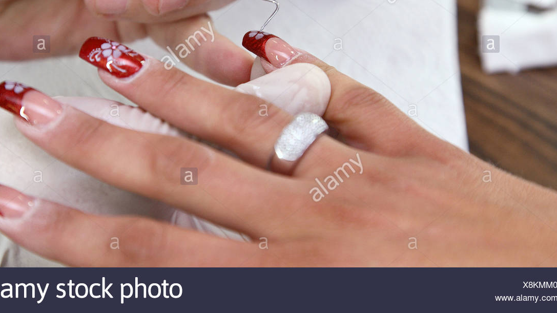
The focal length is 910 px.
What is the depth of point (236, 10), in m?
0.374
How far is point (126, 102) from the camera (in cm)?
30.1
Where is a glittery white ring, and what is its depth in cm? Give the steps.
Position in the image: (299, 136)
Opposite edges: (277, 156), (319, 116)
Apparent span = sqrt((319 - 277)^2 + (156 - 116)^2) = 58 px
Real span: about 1.8 cm
Depth = focal length * real span / apparent span = 910 * 1.8 / 58 = 28.2 cm
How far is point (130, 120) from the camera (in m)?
0.291
